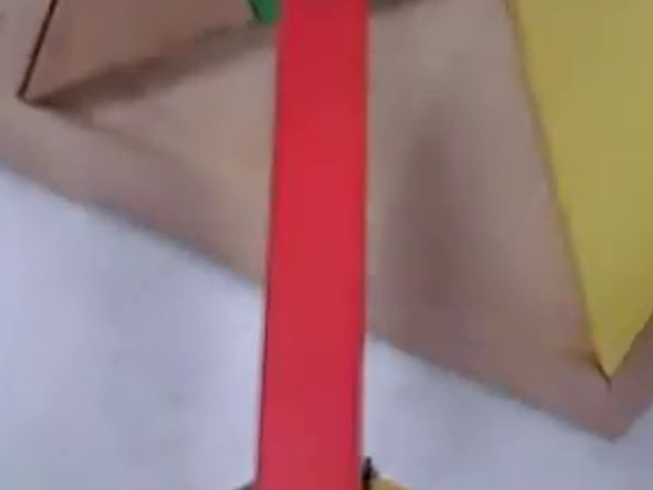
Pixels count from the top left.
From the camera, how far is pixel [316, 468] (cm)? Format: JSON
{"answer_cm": 10.5}

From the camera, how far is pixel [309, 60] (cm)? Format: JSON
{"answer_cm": 12.1}

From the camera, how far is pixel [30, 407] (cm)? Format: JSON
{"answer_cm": 18.2}

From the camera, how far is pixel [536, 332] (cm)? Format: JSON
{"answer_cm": 17.3}

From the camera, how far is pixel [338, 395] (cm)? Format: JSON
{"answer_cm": 10.8}

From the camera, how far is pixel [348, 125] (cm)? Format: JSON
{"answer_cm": 11.9}

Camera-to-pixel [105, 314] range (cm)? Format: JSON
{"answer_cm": 17.4}

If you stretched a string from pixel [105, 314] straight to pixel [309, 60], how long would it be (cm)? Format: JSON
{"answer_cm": 7.2}

